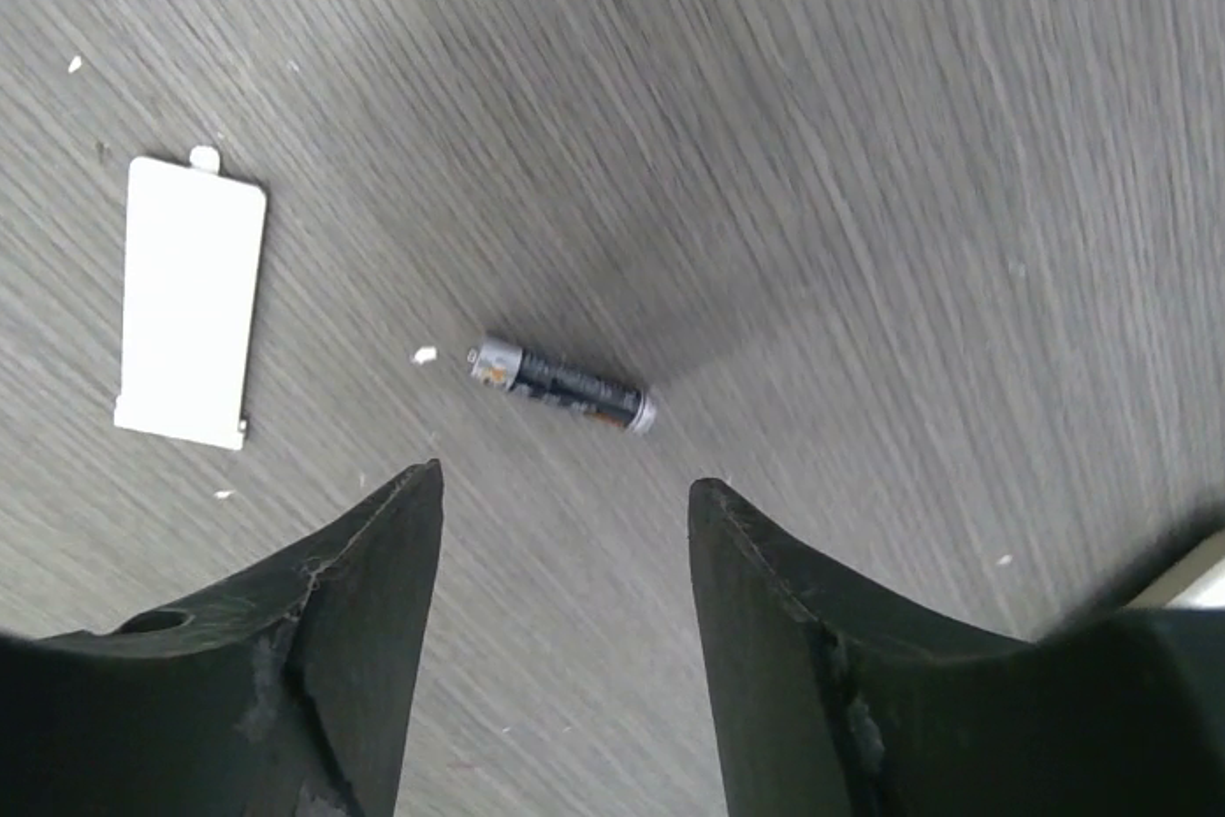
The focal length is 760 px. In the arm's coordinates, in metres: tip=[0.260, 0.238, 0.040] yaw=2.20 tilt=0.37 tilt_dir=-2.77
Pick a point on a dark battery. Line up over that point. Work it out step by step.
Dark battery: at (508, 368)
Where the gripper would land: (552, 412)
Error right in the image ~ -0.010 m
Error up in the image ~ 0.012 m
Image right, in the arm's axes = (cos(yaw), sin(yaw)) = (cos(2.20), sin(2.20)) = (-0.589, 0.808)
Image up, in the arm's axes = (-sin(yaw), cos(yaw)) = (-0.808, -0.589)
Move = error right * image right + error up * image up = -0.010 * (-0.589, 0.808) + 0.012 * (-0.808, -0.589) = (-0.004, -0.015) m
Target = tip + move = (0.260, 0.238) + (-0.004, -0.015) = (0.256, 0.223) m
Distance to move = sqrt((-0.004)**2 + (-0.015)**2) = 0.016 m
Lined up before the move (within 0.02 m)? 0.016 < 0.02, so yes
